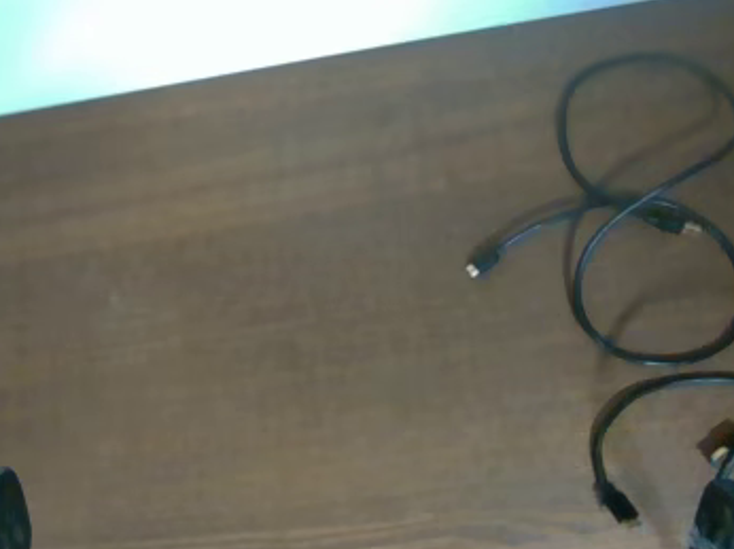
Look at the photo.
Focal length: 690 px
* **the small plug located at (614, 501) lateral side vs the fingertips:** right
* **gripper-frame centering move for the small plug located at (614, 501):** right: 171 mm; down: 275 mm
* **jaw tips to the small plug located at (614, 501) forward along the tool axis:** 296 mm
